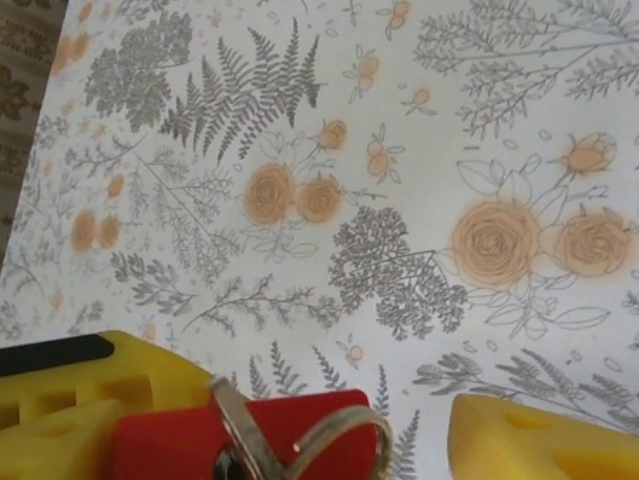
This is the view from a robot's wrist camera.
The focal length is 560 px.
(1) dist point (545, 428) to point (238, 443)?
(A) 0.043 m
(B) 0.079 m
Solution: A
(2) Can you tell how far point (384, 32) is from the camera?
(A) 1.434 m
(B) 0.677 m
(C) 0.320 m
Solution: C
(3) How long would a straight line from point (384, 32) to point (444, 98) be?
(A) 0.144 m
(B) 0.094 m
(C) 0.219 m
(D) 0.062 m
Solution: D
(4) Is the camera more than 0.3 m away from point (555, 127)?
(A) No
(B) Yes
Solution: A
(5) Depth to point (417, 110), please.
(A) 0.057 m
(B) 0.299 m
(C) 0.172 m
(D) 0.099 m
Solution: B
(6) Compare the depth of point (545, 428) and point (444, 98). Which is farther?
(A) point (545, 428)
(B) point (444, 98)
Solution: B
